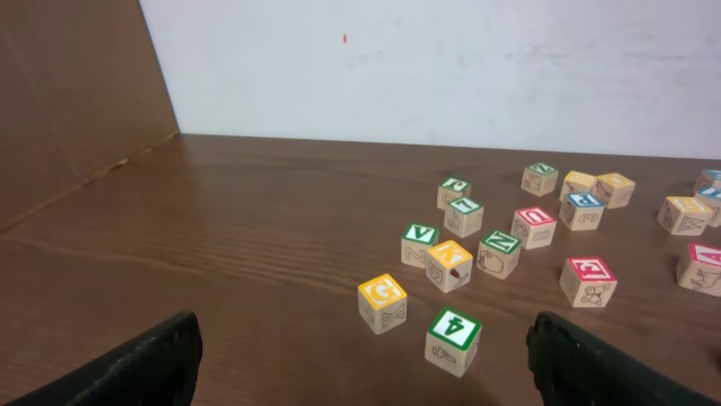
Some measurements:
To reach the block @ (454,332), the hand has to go right.
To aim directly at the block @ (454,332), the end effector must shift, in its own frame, down.
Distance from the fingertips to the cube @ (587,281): 0.27 m.
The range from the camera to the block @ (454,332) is 0.26 m.
